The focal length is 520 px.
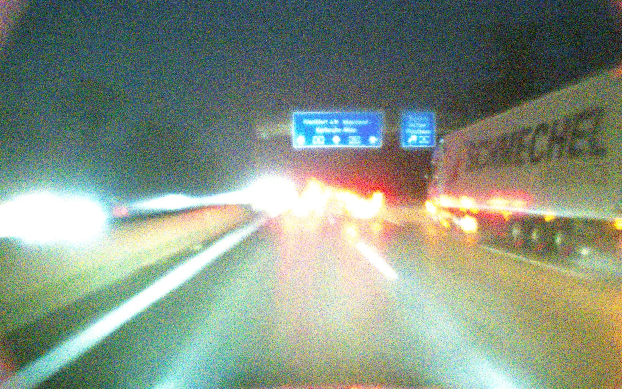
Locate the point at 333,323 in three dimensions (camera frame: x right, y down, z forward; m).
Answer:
(0.20, 1.49, 6.20)

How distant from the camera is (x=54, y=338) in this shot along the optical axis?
544 cm

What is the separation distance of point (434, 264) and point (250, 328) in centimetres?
681

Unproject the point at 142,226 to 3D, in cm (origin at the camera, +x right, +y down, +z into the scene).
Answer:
(-367, 71, 1103)

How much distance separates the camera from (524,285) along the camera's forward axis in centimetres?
886

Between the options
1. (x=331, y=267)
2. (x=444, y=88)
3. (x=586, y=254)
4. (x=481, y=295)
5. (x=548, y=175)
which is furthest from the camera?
(x=444, y=88)

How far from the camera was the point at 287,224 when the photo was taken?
29.6 m

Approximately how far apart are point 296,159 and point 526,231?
4023cm

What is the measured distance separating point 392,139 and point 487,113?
3644 centimetres

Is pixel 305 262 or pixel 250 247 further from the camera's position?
pixel 250 247

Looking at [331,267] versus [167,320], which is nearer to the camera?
[167,320]

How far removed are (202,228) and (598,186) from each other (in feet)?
37.7

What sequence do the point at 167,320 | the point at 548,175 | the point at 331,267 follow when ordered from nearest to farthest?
the point at 167,320 → the point at 331,267 → the point at 548,175

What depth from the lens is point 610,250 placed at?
10.8 metres

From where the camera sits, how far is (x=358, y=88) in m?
53.5

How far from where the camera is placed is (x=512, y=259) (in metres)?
12.2

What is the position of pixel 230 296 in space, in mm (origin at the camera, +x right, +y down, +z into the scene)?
(-1250, 1463, 7652)

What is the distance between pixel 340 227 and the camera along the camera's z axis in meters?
54.2

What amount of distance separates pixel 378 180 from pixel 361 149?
3.48 metres

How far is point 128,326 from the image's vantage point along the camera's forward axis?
5995 millimetres

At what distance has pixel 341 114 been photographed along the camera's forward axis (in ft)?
177

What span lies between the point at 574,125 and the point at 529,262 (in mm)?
3272

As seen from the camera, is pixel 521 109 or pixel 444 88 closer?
pixel 521 109
